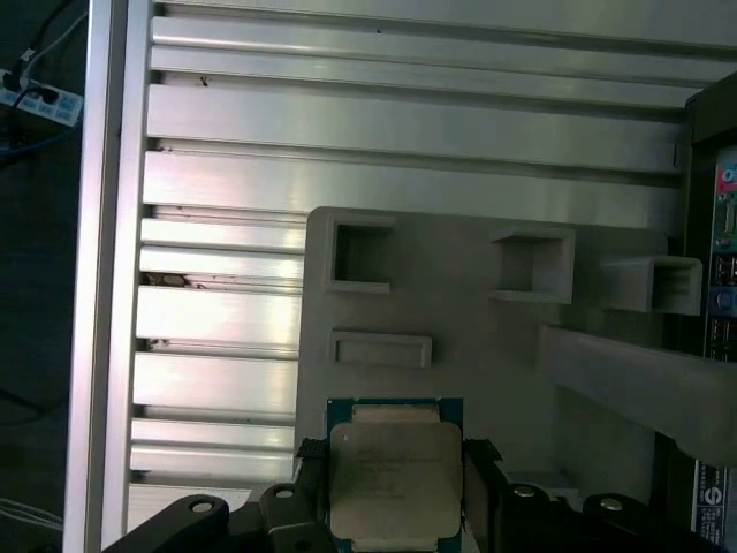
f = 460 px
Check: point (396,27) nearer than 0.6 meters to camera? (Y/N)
Y
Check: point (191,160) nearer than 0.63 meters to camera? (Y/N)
Y
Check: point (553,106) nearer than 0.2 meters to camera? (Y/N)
N
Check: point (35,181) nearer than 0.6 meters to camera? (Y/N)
N
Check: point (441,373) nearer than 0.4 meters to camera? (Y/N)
Y
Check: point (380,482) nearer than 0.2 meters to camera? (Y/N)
Y
